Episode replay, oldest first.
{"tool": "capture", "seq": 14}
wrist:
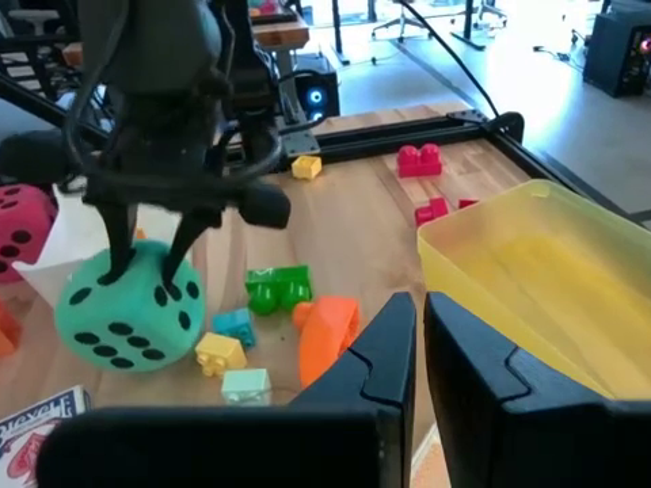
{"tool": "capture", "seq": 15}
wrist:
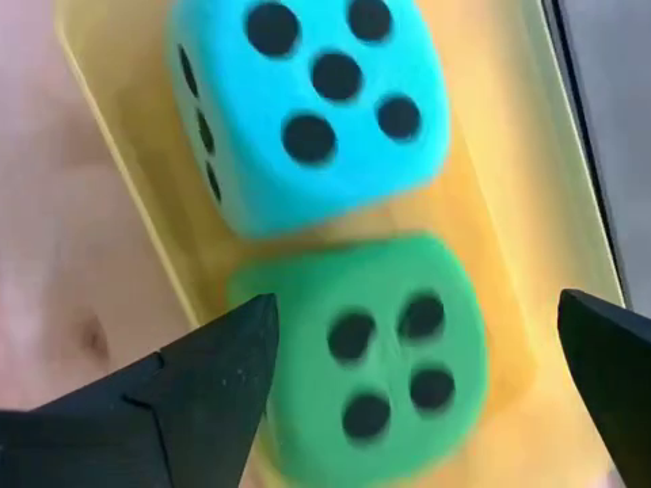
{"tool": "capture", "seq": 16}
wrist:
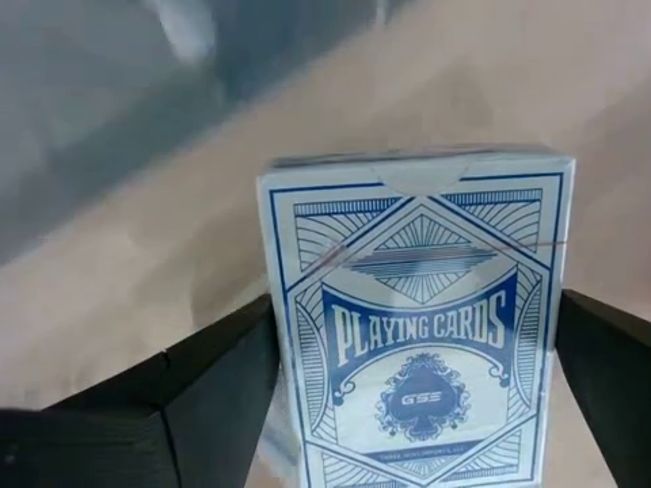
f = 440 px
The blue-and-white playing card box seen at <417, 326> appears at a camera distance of 9.6 centimetres.
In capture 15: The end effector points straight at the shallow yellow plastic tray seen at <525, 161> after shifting 7.9 centimetres right and 0.4 centimetres up.
